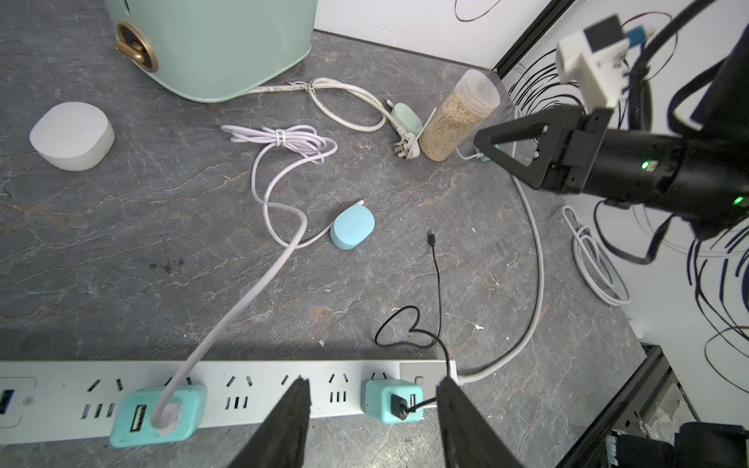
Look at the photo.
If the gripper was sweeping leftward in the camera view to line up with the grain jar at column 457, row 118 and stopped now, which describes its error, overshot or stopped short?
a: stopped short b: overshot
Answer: b
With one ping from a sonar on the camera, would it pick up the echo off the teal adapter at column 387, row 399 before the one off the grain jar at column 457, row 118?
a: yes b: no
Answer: a
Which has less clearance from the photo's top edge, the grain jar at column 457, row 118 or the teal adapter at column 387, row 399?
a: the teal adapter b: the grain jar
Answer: b
